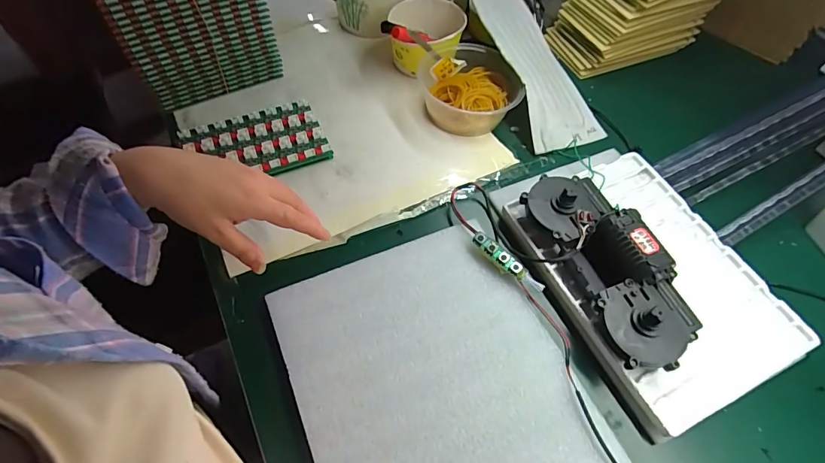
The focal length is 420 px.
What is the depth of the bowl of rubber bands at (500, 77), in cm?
58.3
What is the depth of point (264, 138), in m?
0.525
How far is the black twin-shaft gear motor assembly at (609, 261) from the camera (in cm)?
44.0
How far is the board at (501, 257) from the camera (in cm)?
45.7
